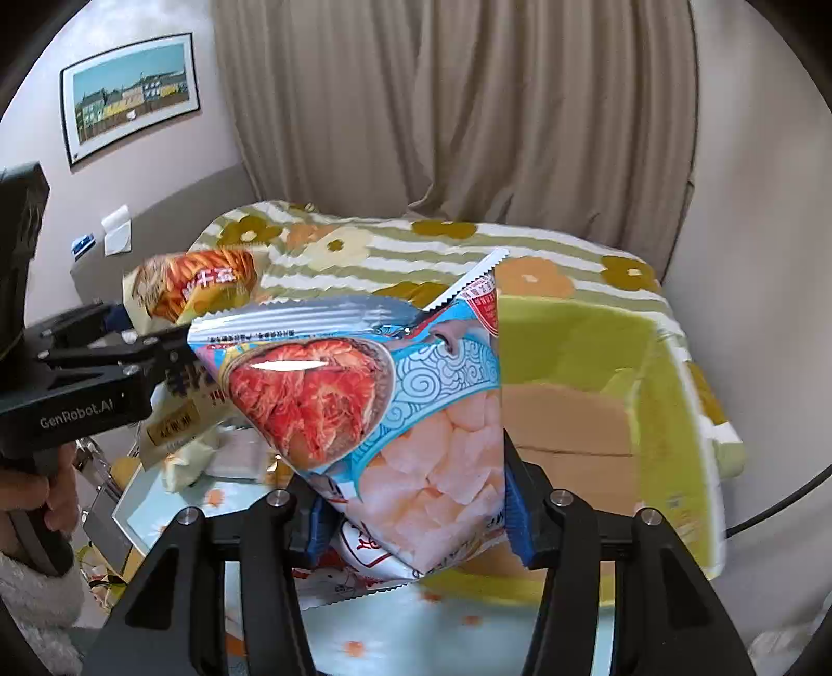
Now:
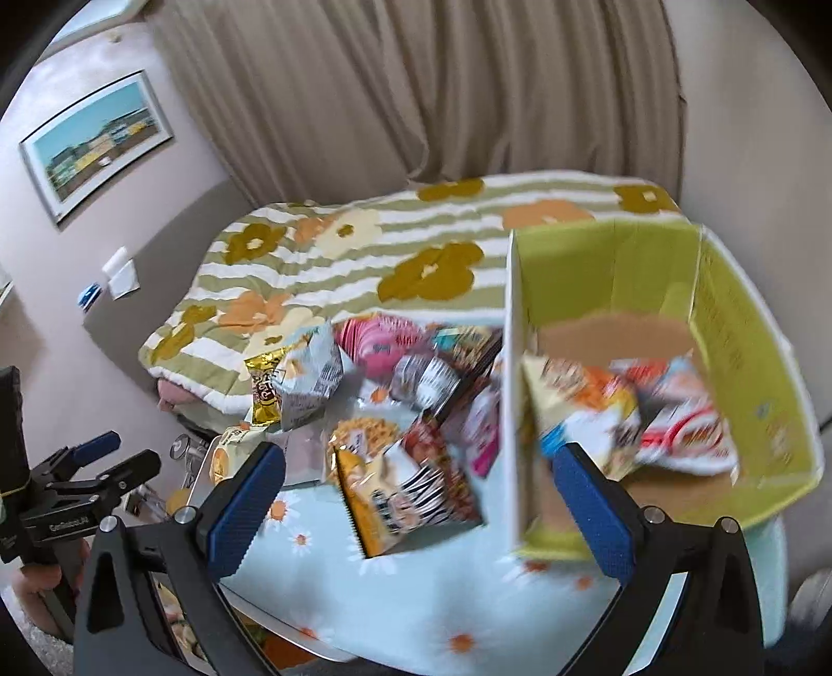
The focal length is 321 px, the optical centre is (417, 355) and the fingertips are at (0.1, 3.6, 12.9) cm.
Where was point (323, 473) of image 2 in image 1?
[260, 475]
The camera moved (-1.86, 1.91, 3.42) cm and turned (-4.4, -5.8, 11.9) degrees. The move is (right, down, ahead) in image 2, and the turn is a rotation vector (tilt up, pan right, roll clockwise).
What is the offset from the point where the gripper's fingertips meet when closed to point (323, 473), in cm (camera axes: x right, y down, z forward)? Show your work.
Same point in image 1: (260, 475)
Lens distortion: too large to triangulate
Estimated depth ≈ 31.5 cm
Right of the camera ≈ -10.1 cm
Down from the camera ≈ 12.6 cm
From the fingertips = (right, down, depth) - fingertips = (-10.1, 12.6, 31.5) - (0.1, 3.6, 12.9) = (-10.2, 9.0, 18.6) cm
Would closing now pinch that exact spot? no
